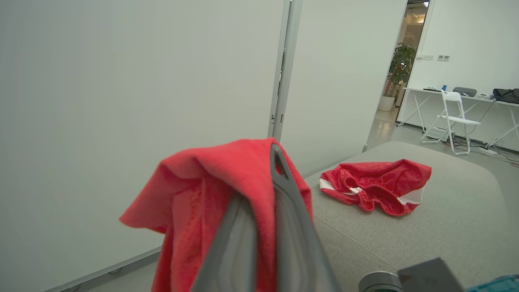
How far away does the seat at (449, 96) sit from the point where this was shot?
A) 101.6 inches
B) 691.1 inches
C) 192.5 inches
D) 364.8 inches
A) 101.6 inches

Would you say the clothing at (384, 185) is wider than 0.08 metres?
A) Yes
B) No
A) Yes

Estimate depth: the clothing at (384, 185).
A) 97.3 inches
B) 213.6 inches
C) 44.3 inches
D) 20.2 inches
D) 20.2 inches

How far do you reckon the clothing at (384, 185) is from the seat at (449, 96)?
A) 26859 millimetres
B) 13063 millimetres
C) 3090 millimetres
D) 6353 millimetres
C) 3090 millimetres

